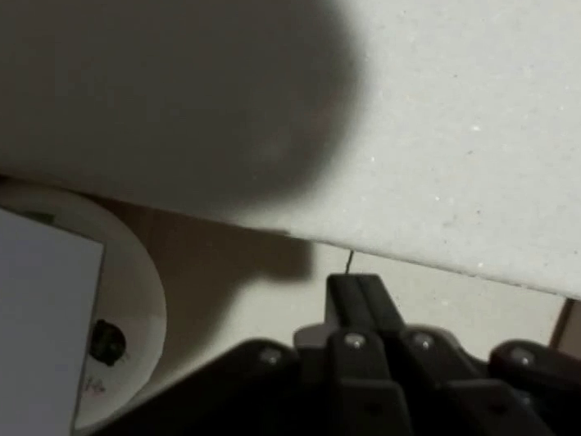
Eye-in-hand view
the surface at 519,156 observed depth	26.5 centimeters
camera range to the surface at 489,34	26.0 centimeters
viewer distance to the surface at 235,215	25.0 centimeters
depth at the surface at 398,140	25.6 centimeters
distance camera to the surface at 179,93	24.2 centimeters
